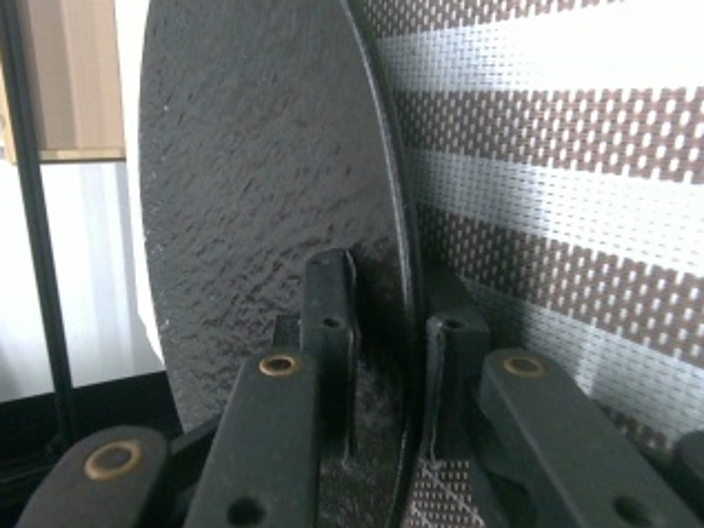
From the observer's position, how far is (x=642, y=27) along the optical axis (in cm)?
6.5

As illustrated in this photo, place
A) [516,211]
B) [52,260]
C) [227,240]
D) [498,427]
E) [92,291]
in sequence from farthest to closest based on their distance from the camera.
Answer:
[92,291] > [52,260] > [227,240] > [516,211] > [498,427]

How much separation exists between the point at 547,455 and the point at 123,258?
4.700 ft

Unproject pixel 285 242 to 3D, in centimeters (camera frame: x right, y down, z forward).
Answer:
(-1.8, -0.6, 12.9)

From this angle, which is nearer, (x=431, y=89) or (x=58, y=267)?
(x=431, y=89)

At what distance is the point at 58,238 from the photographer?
1220mm

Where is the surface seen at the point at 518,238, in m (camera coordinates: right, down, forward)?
(0.028, -0.004, 0.085)

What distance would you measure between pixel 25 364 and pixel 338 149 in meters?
1.44

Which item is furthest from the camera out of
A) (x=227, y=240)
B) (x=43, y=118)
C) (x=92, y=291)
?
(x=92, y=291)

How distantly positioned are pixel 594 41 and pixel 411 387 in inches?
2.22

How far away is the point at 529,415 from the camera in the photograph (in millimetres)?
57

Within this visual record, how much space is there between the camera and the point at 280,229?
0.13 m

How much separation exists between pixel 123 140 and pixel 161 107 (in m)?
1.23

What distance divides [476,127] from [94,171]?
137.1 cm

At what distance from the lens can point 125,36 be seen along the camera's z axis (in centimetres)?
33.0

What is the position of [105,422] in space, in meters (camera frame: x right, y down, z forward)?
(-0.621, 0.400, 1.172)

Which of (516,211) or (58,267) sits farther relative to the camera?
(58,267)

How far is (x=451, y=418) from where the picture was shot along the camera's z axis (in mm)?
74

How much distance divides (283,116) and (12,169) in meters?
1.29

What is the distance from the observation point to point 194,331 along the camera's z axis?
0.690 feet

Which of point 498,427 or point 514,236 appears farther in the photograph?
point 514,236

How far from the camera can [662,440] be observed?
69mm

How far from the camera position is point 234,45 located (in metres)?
0.14
